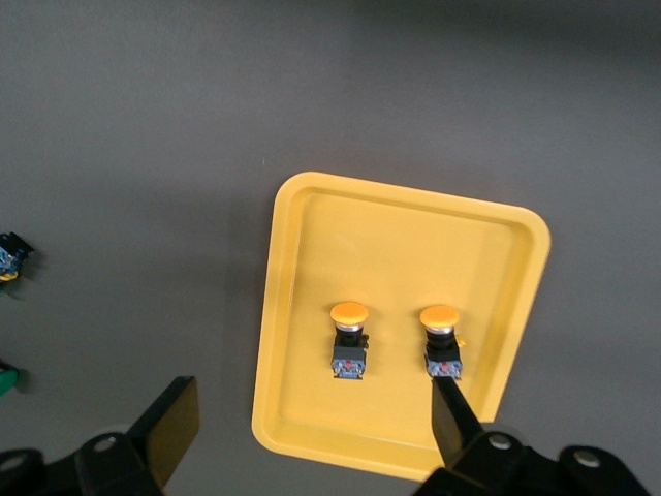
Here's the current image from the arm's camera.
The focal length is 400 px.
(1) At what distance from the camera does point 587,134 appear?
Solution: 37.3 cm from the camera.
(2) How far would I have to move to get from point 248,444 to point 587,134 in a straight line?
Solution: About 52.1 cm, straight-line.
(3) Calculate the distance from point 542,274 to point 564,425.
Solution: Around 19.2 cm.
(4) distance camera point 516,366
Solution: That's 44.6 cm.
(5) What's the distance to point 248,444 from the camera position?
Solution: About 51.3 cm.
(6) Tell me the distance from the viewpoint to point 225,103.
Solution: Depth: 39.7 cm.
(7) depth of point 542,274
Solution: Looks like 41.4 cm.
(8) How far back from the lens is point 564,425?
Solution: Maybe 46.1 cm.
